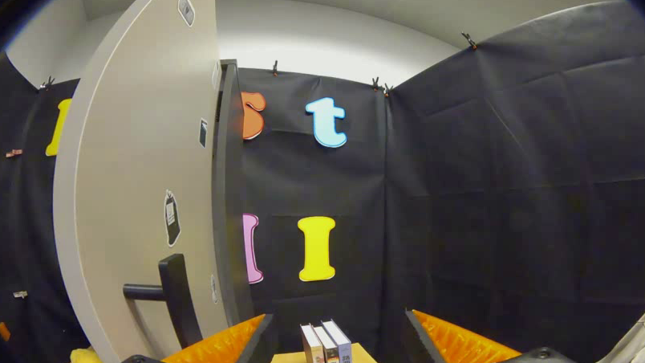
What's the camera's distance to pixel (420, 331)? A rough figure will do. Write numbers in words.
ten centimetres
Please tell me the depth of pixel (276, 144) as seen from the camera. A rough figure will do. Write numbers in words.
ninety centimetres
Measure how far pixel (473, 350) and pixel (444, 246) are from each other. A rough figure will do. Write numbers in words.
seventy-one centimetres
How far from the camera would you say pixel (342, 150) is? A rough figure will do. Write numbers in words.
ninety-eight centimetres
